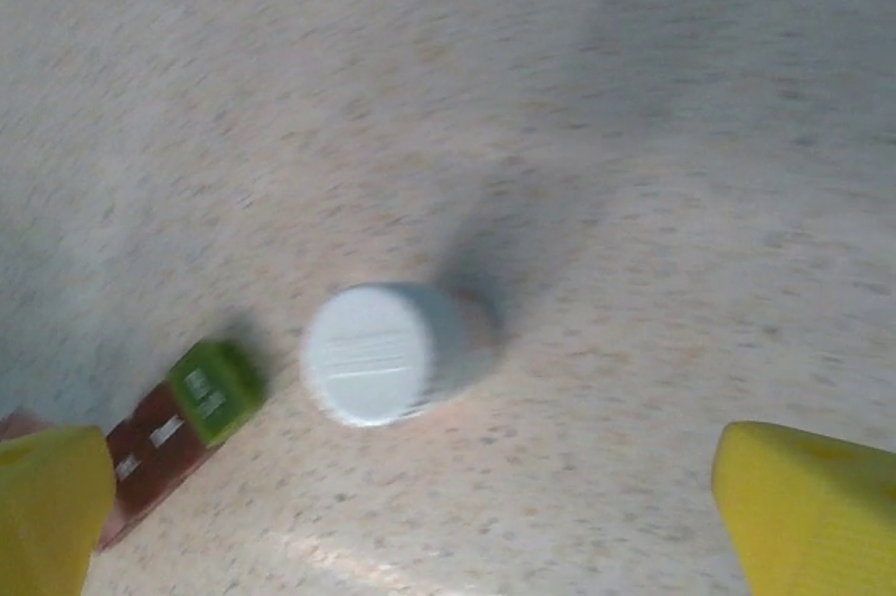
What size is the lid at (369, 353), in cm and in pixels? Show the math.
Physical size ≈ 4.0 cm
Edge pixels: (369, 284), (369, 426)
Size in the image = 426 - 284 = 142 px
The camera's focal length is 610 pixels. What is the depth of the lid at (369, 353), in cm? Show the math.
Distance = focal length * physical size / size in the image = 610 * 4.0 / 142 = 17.2 cm
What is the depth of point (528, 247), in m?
0.244
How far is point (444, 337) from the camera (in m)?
0.179
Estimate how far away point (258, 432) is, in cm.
28.0
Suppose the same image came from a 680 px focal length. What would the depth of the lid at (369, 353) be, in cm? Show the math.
Distance = focal length * physical size / size in the image = 680 * 4.0 / 142 = 19.2 cm
